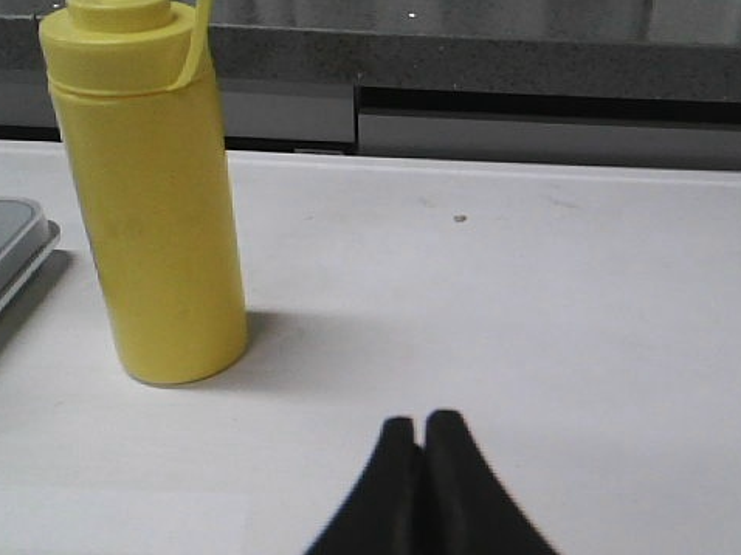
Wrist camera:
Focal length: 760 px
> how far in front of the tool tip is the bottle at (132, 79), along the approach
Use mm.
187 mm
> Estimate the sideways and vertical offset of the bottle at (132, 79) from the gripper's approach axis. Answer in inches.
4.3 in to the left; 1.4 in up
